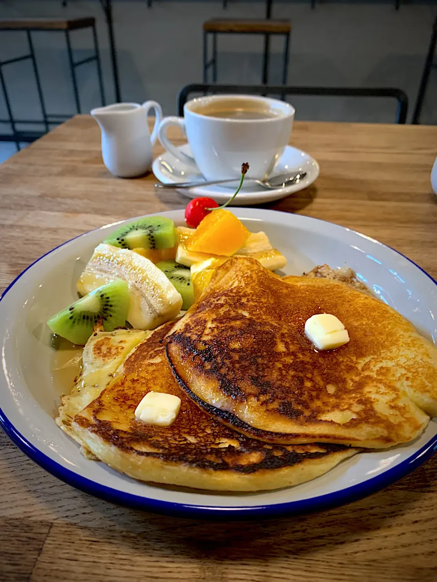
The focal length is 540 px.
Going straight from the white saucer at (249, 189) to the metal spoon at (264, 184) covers 1.5 cm.
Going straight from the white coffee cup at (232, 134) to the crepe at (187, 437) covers 27.6 cm.
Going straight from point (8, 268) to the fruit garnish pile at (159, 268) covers 10.9 cm.
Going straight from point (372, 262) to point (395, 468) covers 16.7 cm.
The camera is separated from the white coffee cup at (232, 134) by 44.6 cm.
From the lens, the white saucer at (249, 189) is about 47.7 cm away.
